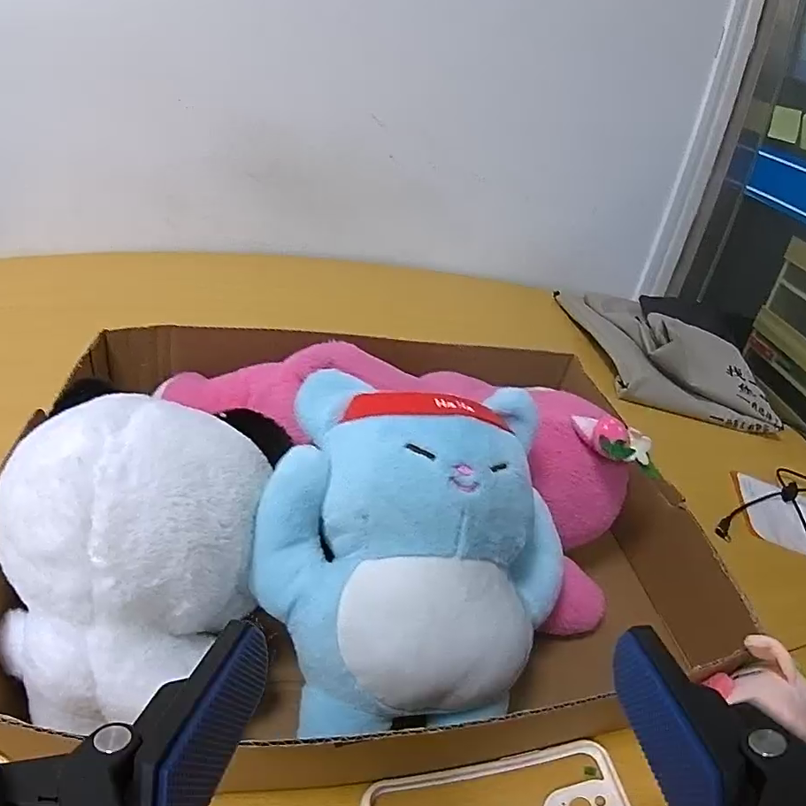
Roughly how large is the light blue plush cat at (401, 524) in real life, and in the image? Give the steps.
Real size ≈ 15.7 cm
Endpoints: (388, 392), (421, 712)
Size in the image = sqrt((421 - 388)^2 + (712 - 392)^2) = 322 px
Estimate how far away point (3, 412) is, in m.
0.39
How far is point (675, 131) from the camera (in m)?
0.81
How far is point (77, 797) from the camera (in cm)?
5.7
